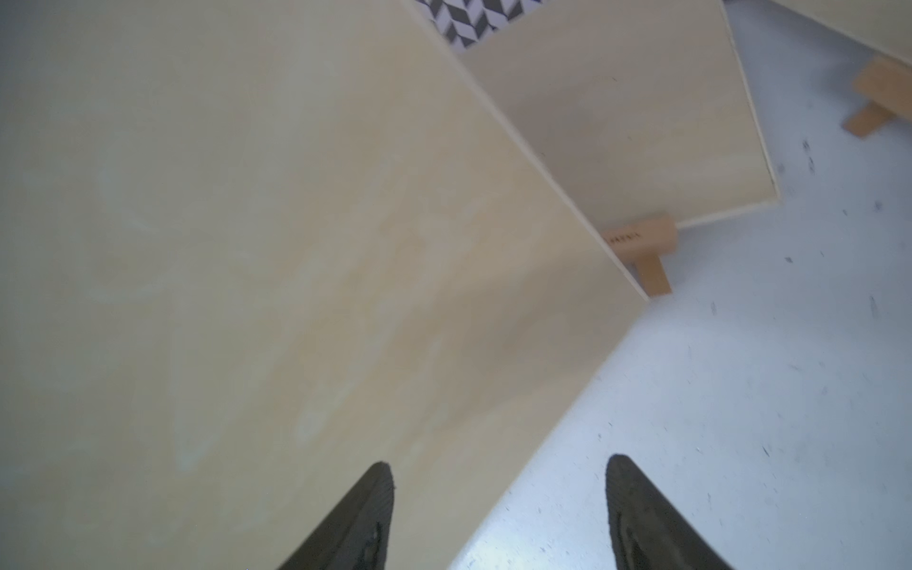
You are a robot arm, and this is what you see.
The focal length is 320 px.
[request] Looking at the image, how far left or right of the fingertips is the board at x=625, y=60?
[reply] Right 140mm
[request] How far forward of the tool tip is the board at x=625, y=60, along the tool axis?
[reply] 301mm
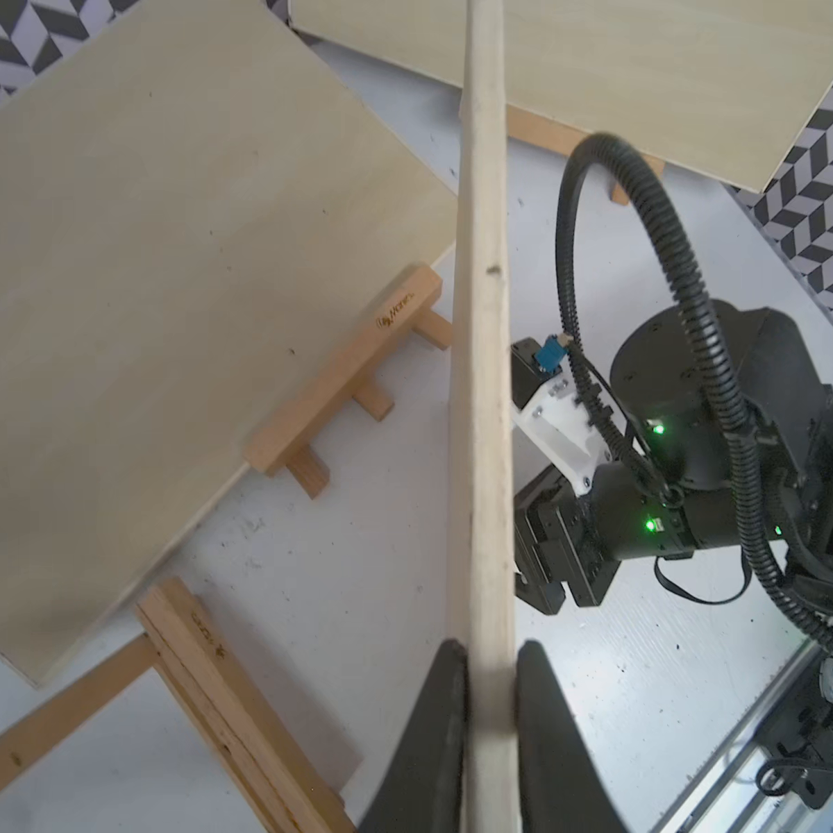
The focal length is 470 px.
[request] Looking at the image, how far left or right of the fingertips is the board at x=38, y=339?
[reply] Left 317mm
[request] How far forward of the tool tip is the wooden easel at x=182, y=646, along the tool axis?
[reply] 137mm
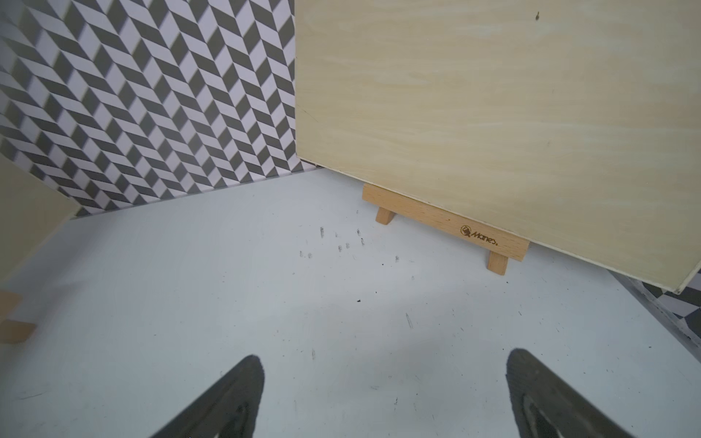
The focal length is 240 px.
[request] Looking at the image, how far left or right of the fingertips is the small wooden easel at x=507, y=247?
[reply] Right 143mm
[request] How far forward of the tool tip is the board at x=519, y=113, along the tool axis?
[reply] 168mm
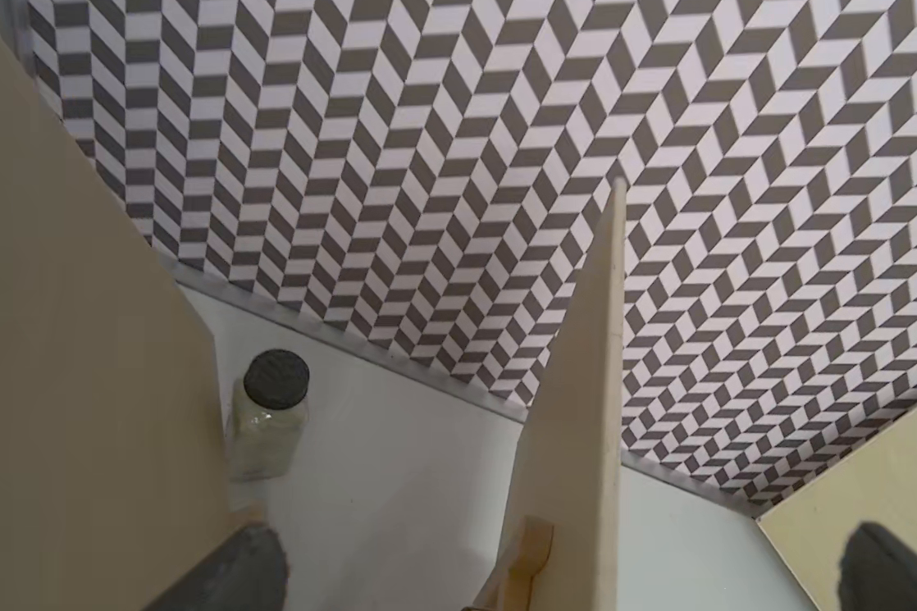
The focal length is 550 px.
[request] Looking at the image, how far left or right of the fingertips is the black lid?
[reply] Left 185mm
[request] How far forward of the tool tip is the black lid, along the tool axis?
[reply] 293mm
